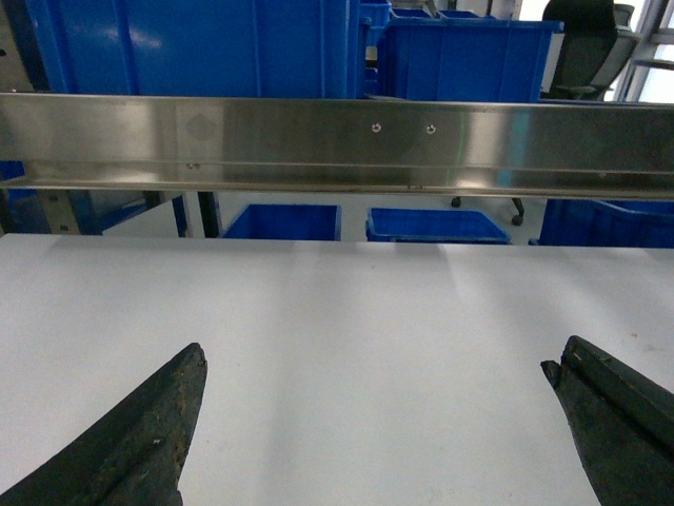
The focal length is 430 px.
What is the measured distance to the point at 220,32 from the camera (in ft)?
1.35

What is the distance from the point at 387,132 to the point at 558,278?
0.859 feet

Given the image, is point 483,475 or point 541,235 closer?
point 483,475

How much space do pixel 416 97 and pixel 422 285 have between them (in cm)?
57.3

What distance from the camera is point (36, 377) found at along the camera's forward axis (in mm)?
350

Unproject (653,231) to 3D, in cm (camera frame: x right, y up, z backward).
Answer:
(57.7, 6.4, -80.1)

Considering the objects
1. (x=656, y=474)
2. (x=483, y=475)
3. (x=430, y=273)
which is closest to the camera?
(x=656, y=474)

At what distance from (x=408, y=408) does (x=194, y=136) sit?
341mm

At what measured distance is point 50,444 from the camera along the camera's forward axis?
0.30 meters

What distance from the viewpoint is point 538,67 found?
2.888ft

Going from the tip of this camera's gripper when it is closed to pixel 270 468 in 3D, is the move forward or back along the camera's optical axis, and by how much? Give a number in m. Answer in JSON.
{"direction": "forward", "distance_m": 0.186}

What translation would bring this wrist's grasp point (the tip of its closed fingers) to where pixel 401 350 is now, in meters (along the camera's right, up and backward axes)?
(0.041, -0.055, -0.288)

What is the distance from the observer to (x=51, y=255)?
51.1cm

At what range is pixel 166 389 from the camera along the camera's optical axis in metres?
0.08

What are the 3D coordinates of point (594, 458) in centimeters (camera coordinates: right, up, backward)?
(5.0, -3.9, -8.5)

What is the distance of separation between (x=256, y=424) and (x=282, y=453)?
0.03 metres

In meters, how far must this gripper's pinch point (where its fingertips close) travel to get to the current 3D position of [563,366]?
0.04

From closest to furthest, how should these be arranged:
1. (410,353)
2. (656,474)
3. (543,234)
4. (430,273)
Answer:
(656,474)
(410,353)
(430,273)
(543,234)

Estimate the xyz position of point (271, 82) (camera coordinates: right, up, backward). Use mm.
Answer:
(-77, 185, -432)

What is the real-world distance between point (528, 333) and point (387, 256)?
0.19 metres

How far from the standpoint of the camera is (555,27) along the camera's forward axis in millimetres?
812

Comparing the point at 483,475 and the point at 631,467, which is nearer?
the point at 631,467

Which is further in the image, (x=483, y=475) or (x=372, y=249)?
(x=372, y=249)

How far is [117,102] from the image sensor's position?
1.411ft

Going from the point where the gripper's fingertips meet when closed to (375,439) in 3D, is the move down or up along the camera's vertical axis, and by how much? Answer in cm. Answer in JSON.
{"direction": "down", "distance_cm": 10.3}

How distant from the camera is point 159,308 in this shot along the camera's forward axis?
0.43 m

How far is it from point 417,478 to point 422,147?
1.041 feet
